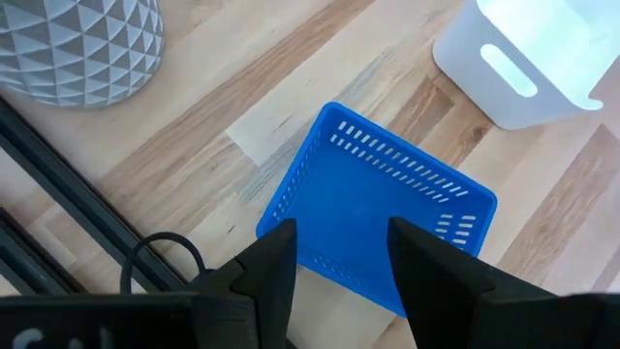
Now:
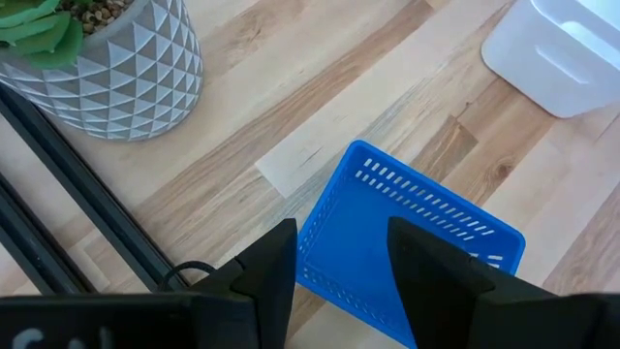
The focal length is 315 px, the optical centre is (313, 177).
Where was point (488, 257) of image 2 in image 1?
[462, 218]
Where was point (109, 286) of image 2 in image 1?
[76, 262]
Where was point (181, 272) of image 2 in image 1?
[152, 244]
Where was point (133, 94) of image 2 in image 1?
[81, 53]
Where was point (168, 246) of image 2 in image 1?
[137, 219]
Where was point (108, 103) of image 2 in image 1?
[52, 62]
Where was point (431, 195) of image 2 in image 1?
[407, 157]
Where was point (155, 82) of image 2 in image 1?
[106, 40]
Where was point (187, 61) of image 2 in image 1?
[142, 18]
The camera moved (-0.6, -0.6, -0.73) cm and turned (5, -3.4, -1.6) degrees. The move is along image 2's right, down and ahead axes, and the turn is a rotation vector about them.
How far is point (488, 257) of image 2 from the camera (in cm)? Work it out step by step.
In image 1: (462, 218)
Lens distortion: small
Without the rotation = (462, 218) rotated by (-5, 3.4, 1.6) degrees = (487, 253)
Parallax in y = 253 - 257 = -4 px, too small to triangulate
Depth ≈ 25.5 cm
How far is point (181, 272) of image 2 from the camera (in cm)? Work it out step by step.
In image 1: (152, 244)
Lens distortion: small
Without the rotation = (152, 244) rotated by (-5, 3.4, 1.6) degrees = (170, 267)
Parallax in x = 170 - 181 = -11 px
Pixels from centre = 170 - 313 = -143 px
Depth = (focal length * move right - pixels from centre * move ahead) / parallax = (315 * (-0.6) - (-143) * (-0.73)) / (-11) = (-189 - 104.39) / (-11) = -293.39 / (-11) = 26.7 cm
